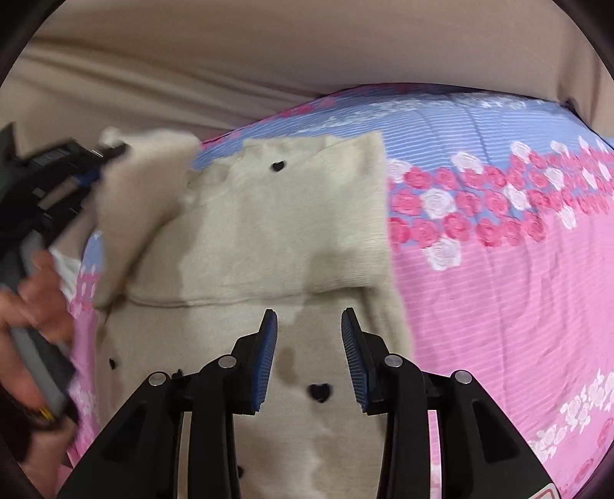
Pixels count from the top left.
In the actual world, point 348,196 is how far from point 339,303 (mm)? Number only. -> 94
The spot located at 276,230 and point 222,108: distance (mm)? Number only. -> 308
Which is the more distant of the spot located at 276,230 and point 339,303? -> spot located at 276,230
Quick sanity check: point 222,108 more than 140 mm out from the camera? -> Yes.
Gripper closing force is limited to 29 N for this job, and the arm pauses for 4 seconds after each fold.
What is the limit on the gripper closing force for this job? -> 29 N
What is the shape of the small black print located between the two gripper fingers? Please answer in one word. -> Heart
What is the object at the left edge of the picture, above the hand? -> A blurry black gripper-like device
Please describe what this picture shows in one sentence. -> A black two-fingered gripper is positioned over pale beige fabric lying on a blue and pink floral cloth, while a hand holding a black device and another black gripper are visible at the left.
